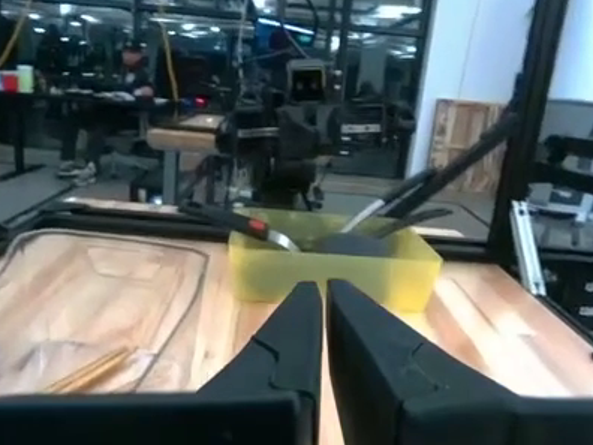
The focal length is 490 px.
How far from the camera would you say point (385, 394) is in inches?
2.57

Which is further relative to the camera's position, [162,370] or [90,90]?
[90,90]

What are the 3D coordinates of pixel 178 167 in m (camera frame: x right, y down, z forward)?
(-0.537, -0.252, 2.198)

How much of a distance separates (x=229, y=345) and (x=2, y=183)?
3779mm

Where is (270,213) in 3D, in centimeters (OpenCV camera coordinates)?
(-3.8, -1.3, 70.5)

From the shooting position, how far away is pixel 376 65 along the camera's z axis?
164.03 inches

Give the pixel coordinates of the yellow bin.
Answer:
(324, 270)

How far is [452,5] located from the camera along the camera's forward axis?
385.9 cm

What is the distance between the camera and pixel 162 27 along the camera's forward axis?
3754 mm

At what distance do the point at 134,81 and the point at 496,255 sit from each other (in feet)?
11.704

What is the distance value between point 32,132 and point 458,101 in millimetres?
3500

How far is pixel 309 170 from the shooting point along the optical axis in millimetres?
727

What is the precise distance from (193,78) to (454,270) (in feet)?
11.358

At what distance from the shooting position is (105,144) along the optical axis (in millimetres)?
3804

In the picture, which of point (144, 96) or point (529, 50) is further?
point (144, 96)

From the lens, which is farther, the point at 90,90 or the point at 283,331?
the point at 90,90

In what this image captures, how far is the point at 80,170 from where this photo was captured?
152.14 inches

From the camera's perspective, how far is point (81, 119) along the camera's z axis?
3.771 metres
